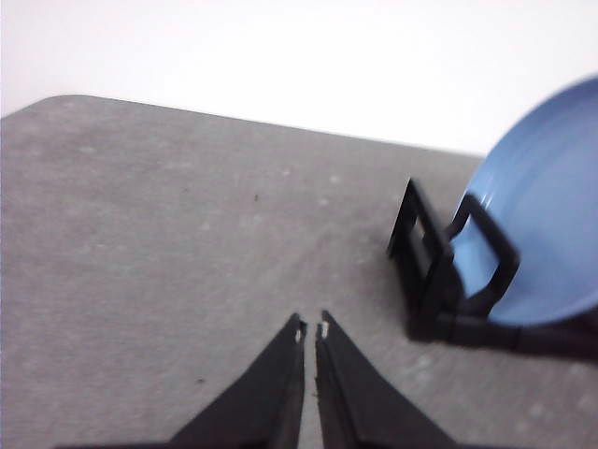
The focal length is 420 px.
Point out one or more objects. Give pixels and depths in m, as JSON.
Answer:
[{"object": "blue plate", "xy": [547, 234], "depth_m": 0.335}]

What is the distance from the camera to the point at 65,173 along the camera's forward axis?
1.489 ft

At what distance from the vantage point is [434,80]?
68.2 centimetres

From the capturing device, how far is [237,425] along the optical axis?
72 millimetres

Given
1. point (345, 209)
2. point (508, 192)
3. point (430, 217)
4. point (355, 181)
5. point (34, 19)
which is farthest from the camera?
point (34, 19)

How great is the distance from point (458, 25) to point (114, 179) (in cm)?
52.9

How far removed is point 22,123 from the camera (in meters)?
0.56

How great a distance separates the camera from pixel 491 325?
31.0 cm

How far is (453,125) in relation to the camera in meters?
0.72

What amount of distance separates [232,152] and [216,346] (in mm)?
352

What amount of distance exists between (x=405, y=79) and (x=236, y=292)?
19.57 inches

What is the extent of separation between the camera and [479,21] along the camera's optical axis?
0.63m

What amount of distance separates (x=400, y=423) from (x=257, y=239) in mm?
334

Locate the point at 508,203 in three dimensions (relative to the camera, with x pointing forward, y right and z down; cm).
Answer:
(38.9, 18.0, -1.9)

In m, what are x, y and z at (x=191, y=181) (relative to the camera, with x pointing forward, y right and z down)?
(0.481, -0.136, -0.048)

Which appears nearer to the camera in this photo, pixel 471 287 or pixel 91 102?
pixel 471 287

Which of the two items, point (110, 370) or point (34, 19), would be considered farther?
point (34, 19)

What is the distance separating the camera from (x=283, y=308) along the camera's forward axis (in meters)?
0.32
